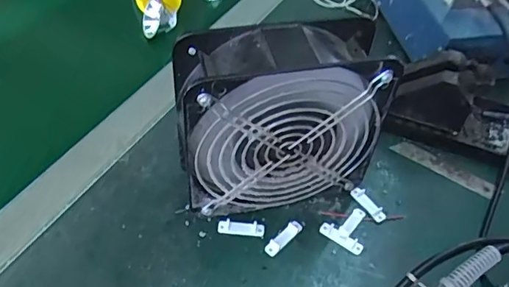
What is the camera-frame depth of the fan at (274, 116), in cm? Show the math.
Opposite edges: (173, 74), (403, 74)
Physical span parallel to the image plane ≈ 17.6 cm
Span in the image = 403 − 173 = 230 px
Focal length ≈ 490 px
Depth = focal length × physical span ÷ span in the image = 490 × 17.6 ÷ 230 = 37.5 cm
